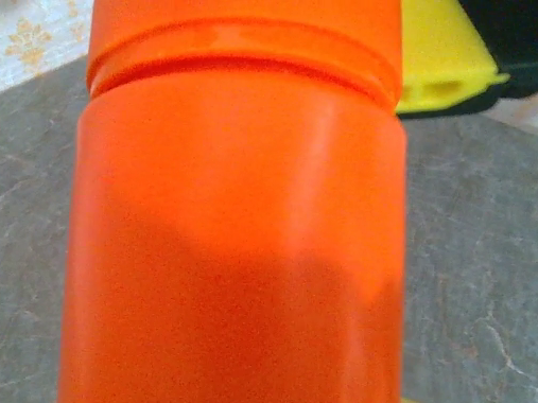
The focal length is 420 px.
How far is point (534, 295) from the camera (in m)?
0.336
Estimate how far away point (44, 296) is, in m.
0.308
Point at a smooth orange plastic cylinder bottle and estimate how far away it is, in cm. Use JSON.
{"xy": [232, 333], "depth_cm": 5.1}
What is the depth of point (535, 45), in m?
0.104
